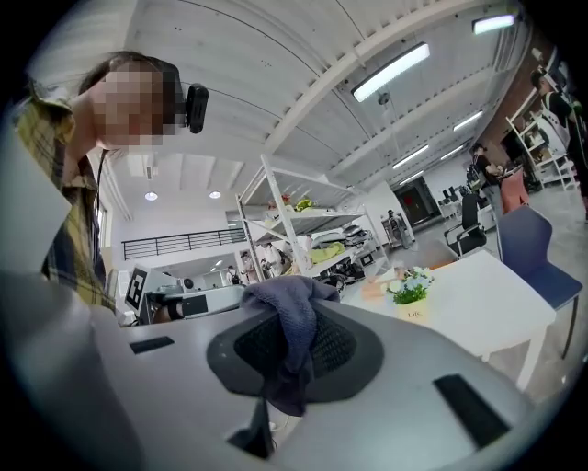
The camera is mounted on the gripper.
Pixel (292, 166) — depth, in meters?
Roughly 2.457 m from the viewpoint.

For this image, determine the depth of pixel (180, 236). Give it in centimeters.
Somewhere near 545.2 cm.

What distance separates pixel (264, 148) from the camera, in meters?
Its depth is about 2.013 m.

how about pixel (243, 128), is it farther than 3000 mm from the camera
No.

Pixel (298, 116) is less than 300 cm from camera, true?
Yes.

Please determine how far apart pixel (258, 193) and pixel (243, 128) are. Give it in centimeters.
I'd say 116.7 cm.

